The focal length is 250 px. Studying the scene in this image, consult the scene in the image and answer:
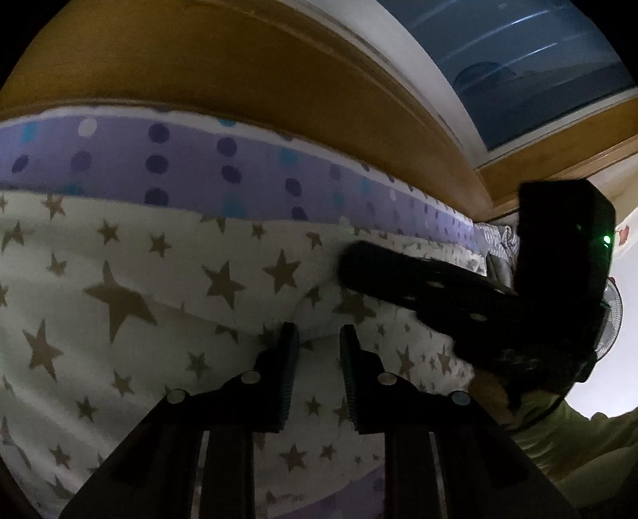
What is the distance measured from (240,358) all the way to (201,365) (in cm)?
1.9

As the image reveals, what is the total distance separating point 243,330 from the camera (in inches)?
4.29

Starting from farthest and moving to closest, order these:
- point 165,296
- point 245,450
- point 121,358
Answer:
point 165,296, point 121,358, point 245,450

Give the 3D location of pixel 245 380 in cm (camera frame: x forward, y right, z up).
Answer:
(7.8, -2.5, -3.9)

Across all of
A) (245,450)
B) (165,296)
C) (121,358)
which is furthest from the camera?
(165,296)

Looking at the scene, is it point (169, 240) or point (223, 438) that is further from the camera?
point (169, 240)

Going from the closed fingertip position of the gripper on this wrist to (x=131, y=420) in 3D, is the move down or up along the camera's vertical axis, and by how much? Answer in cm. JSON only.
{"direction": "down", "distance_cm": 3.1}

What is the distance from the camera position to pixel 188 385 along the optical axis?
0.09 metres

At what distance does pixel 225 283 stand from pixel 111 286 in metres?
0.06

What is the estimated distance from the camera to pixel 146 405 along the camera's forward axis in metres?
0.07

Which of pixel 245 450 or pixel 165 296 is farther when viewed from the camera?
pixel 165 296

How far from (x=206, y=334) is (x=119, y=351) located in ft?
0.14

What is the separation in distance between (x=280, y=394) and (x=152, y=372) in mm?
58

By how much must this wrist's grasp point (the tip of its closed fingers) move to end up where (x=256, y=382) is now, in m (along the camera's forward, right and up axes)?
(-0.053, -0.021, -0.004)

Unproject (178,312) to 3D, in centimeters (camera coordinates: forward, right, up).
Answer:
(9.6, -6.2, -1.9)

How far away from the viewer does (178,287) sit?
100 millimetres

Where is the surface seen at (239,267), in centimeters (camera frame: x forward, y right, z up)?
(11.7, -3.9, 0.1)

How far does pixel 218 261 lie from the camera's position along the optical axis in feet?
0.37

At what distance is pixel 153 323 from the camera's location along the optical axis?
89 millimetres

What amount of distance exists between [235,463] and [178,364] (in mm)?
57

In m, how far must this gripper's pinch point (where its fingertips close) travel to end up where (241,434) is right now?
0.08

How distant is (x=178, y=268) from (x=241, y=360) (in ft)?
0.17

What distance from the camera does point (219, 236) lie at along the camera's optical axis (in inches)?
4.56

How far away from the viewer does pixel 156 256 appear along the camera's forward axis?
96mm

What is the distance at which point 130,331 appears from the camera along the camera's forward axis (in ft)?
0.27

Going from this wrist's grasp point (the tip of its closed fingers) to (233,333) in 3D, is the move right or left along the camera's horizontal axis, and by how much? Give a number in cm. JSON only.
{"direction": "left", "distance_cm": 3.8}

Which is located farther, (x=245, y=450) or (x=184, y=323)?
(x=184, y=323)
